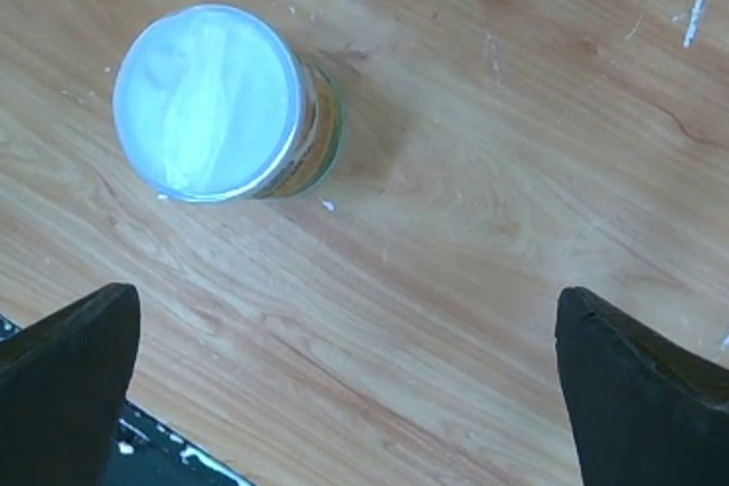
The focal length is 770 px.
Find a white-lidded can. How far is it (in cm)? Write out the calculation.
Location: (228, 117)
Endpoints: (227, 6), (227, 200)
Size in the image = 200 − 6 = 194 px
Actual size ≈ 7.3 cm
Depth = focal length × actual size / size in the image = 770 × 7.3 / 194 = 29.0 cm
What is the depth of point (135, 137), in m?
0.296
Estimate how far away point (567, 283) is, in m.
0.352
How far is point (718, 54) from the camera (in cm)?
34.1
